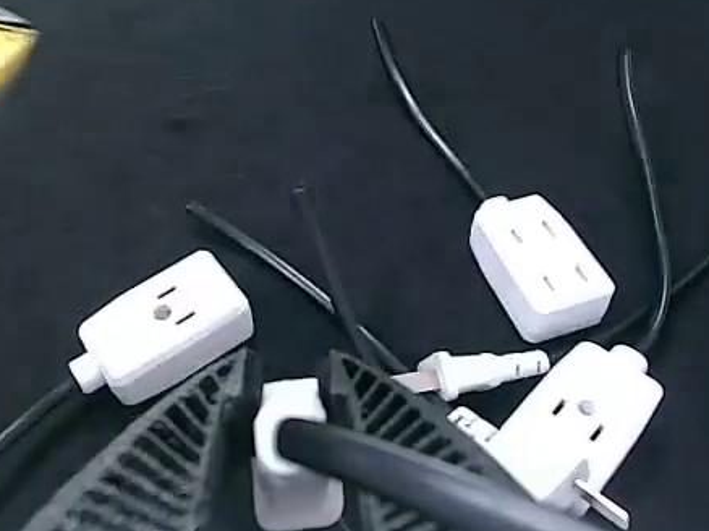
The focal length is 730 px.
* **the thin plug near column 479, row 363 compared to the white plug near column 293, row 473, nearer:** white plug
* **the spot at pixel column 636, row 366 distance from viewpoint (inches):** 8.9
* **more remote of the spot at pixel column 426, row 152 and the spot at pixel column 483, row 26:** spot at pixel column 483, row 26
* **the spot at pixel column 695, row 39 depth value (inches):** 13.4
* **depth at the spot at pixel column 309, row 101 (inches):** 12.1
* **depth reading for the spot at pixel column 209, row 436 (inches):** 4.2
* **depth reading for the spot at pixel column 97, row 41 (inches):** 12.8
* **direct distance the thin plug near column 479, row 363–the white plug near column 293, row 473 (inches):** 4.6
